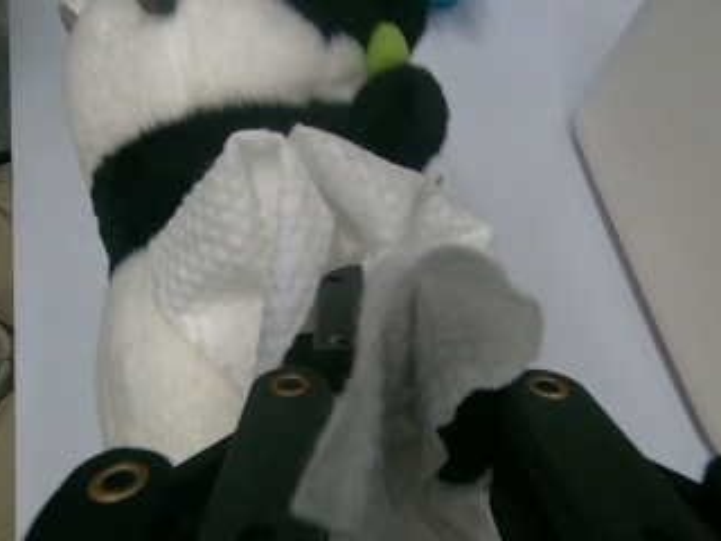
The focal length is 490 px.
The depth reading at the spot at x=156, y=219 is 5 inches.
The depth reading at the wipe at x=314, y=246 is 4 inches.
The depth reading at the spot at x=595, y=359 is 10 inches.
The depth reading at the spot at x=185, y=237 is 4 inches.
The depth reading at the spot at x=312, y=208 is 4 inches.
